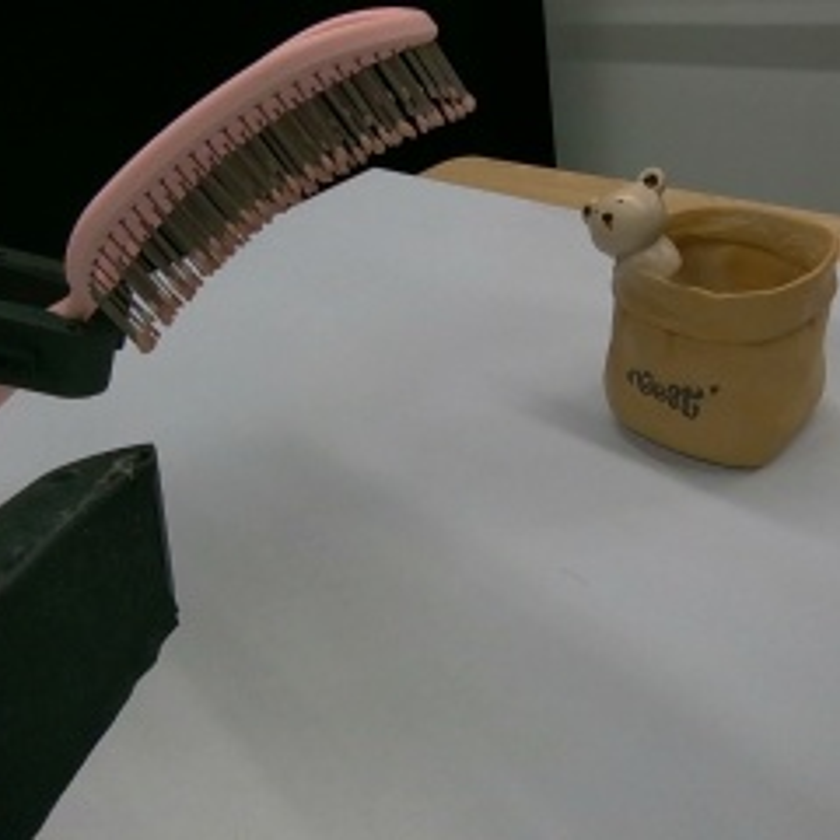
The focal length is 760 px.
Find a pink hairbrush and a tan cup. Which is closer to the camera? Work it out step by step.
Pink hairbrush: pixel (351, 85), depth ≈ 18.5 cm
Tan cup: pixel (712, 376), depth ≈ 26.7 cm
Compare the depths: 18.5 < 26.7
Answer: pink hairbrush
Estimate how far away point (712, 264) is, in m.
0.31
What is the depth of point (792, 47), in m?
1.33
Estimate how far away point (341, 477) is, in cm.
33.3
